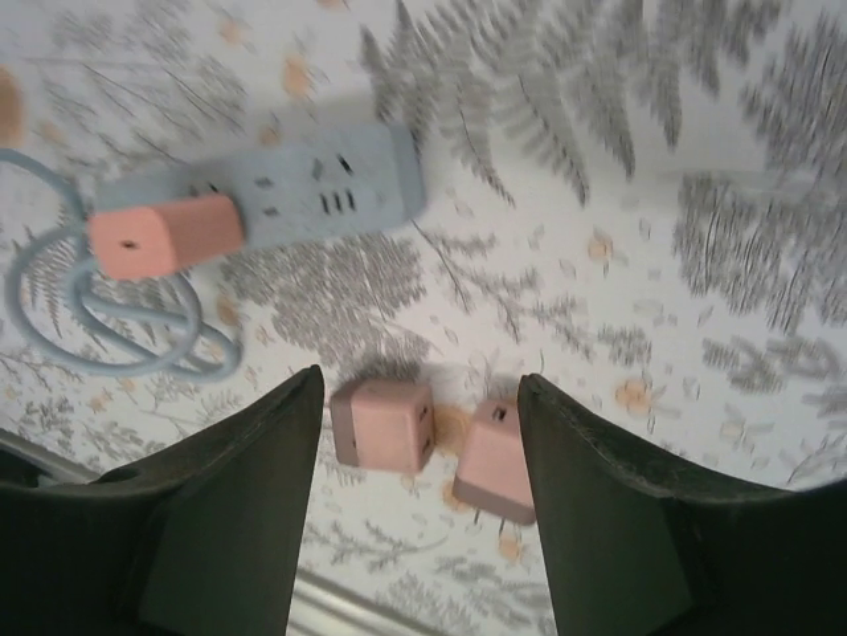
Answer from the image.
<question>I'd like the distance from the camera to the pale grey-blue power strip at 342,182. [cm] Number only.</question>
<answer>22</answer>
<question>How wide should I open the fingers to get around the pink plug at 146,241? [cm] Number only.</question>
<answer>3</answer>
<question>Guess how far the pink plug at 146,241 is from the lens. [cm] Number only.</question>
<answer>20</answer>
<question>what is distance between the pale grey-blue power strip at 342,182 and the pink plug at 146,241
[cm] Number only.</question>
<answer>8</answer>
